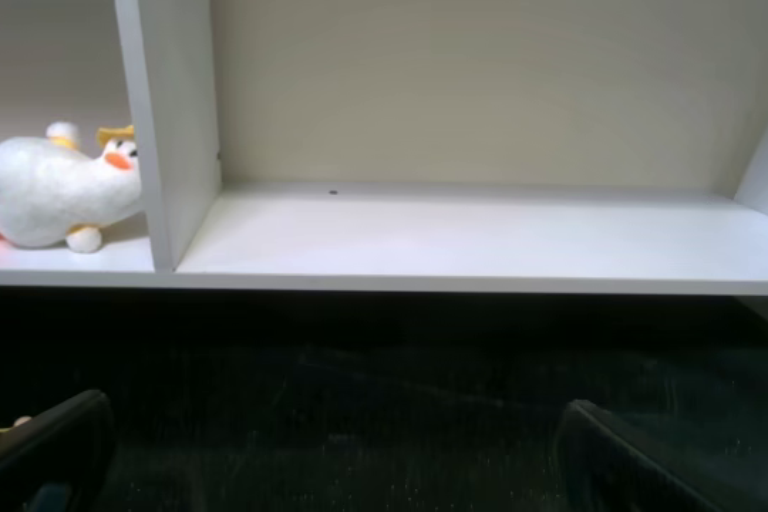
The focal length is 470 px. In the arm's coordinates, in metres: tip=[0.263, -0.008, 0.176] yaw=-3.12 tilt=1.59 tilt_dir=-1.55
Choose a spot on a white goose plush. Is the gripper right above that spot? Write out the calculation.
White goose plush: at (54, 192)
Spot straight below the gripper: below the picture
Offset right in the picture ≈ -0.198 m
Offset up in the picture ≈ 0.230 m
Picture right, in the arm's axes = (cos(yaw), sin(yaw)) = (cos(-3.12), sin(-3.12)) = (-1.000, -0.022)
Picture up, in the arm's axes = (-sin(yaw), cos(yaw)) = (0.022, -1.000)
Move = offset right × picture right + offset up × picture up = -0.198 × (-1.000, -0.022) + 0.230 × (0.022, -1.000) = (0.203, -0.226) m
New position = tip + move = (0.263, -0.008) + (0.203, -0.226) = (0.466, -0.234) m
Length of the move = √(0.203² + (-0.226)²) = 0.304 m
Lined up (within 0.02 m)? 0.304 ≥ 0.02, so no
